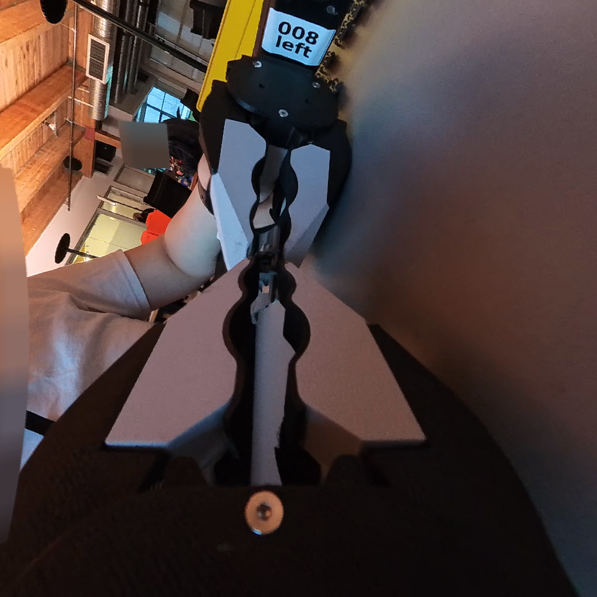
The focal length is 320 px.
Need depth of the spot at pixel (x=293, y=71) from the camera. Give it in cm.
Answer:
About 20.6cm
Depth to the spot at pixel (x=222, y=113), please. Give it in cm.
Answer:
About 17.8cm
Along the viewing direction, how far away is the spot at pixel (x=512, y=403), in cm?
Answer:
About 8.9cm
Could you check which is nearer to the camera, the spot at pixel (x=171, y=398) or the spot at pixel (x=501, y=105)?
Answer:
The spot at pixel (x=171, y=398)
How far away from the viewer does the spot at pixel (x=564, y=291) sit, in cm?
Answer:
About 8.6cm
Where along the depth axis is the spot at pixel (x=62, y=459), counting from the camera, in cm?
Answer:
About 5.8cm
